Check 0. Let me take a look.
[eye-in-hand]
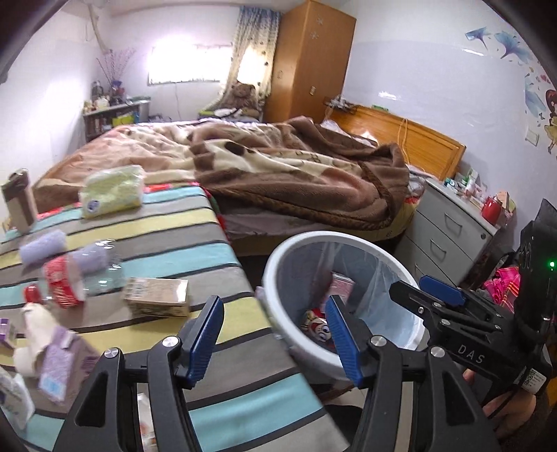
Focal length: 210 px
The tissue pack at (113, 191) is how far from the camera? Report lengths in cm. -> 30.2 centimeters
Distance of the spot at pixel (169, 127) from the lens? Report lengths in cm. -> 105.0 centimeters
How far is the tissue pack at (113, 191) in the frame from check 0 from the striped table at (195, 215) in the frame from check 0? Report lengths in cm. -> 17.5 centimeters
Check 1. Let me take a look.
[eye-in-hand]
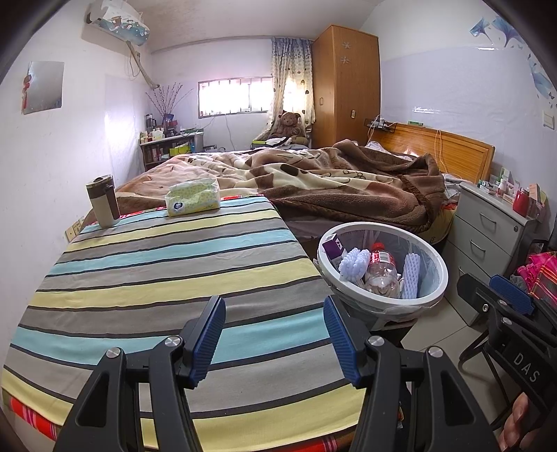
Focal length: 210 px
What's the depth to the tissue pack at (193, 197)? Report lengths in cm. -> 48.4 centimeters
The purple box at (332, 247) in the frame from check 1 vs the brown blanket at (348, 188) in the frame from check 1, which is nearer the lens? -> The purple box
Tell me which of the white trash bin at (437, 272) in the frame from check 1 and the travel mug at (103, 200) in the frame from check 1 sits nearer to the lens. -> The white trash bin
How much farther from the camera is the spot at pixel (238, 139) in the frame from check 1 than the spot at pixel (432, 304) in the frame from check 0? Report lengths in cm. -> 237.1 centimeters
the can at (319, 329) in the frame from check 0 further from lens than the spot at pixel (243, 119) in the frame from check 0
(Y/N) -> N
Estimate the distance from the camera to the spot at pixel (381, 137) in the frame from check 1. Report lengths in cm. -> 170.2 centimeters
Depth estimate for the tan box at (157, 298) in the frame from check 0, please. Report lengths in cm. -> 17.9 centimeters
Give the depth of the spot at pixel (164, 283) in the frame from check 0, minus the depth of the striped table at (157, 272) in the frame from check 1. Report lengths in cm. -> -10.8 centimeters
